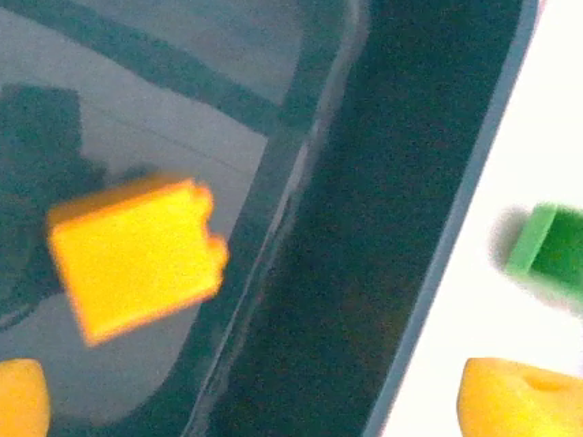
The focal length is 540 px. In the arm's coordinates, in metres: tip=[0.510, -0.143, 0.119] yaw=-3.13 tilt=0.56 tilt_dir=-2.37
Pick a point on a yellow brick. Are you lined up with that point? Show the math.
Yellow brick: pixel (135, 256)
Going straight down, the gripper lands at: (164, 301)
Error right in the picture ≈ -0.007 m
Error up in the picture ≈ 0.013 m
Picture right, in the arm's axes = (cos(yaw), sin(yaw)) = (cos(-3.13), sin(-3.13)) = (-1.000, -0.012)
Picture up, in the arm's axes = (-sin(yaw), cos(yaw)) = (0.012, -1.000)
Move = error right × picture right + error up × picture up = -0.007 × (-1.000, -0.012) + 0.013 × (0.012, -1.000) = (0.007, -0.013) m
Goal = tip + move = (0.510, -0.143) + (0.007, -0.013) = (0.517, -0.156) m
Distance to move = √(0.007² + (-0.013)²) = 0.015 m
Lined up (within 0.02 m)? 0.015 < 0.02, so yes
